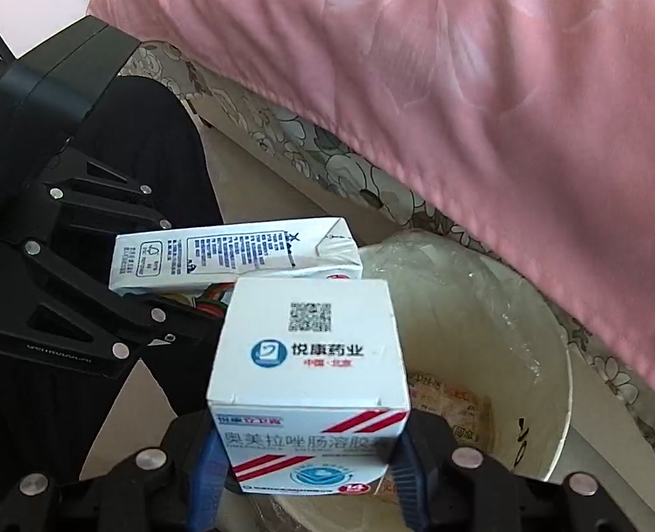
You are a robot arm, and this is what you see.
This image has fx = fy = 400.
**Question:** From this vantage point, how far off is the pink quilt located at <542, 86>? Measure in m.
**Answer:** Roughly 0.131 m

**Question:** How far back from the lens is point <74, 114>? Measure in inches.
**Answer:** Roughly 3.3 in

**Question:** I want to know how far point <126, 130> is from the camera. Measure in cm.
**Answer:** Roughly 28.4 cm

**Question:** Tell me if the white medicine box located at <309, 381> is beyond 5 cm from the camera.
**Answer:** Yes

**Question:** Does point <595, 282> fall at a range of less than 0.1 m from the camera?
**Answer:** No

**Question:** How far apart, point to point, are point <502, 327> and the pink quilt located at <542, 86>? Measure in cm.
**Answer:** Roughly 18.1 cm

